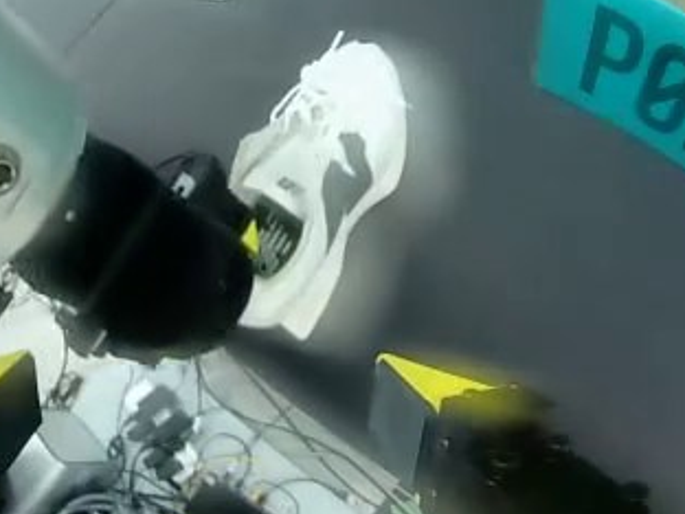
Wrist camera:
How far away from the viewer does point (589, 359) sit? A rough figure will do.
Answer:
34 centimetres.
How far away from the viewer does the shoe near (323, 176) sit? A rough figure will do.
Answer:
35 centimetres.
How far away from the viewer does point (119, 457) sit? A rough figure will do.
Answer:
101 centimetres.
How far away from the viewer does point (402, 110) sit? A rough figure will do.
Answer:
40 centimetres.
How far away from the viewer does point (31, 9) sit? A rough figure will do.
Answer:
72 centimetres.
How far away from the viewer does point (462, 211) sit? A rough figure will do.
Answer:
40 centimetres.
